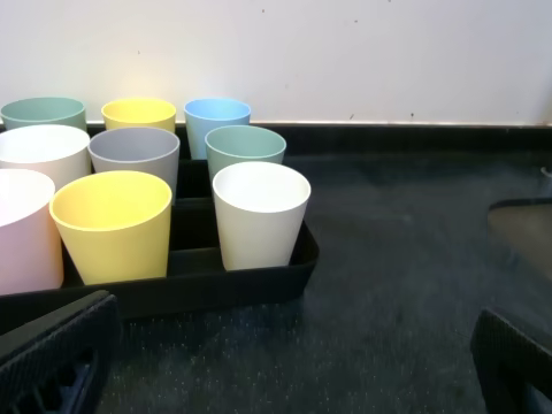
How far does the camera sit from the flat black tray near 216,285 in centimetres? Leave out the unit.
27.6
How far does the camera sit from point 257,381 in centimetres? Leave out the unit.
24.6
How far does the camera sit from point 513,346 in centimetres? Leave out the unit.
8.1
How far does the camera sit from point 269,86 in centimetres? Leave out the unit.
49.3
How far does the camera sit from point 231,360 in centimetres? Leave out the unit.
25.7
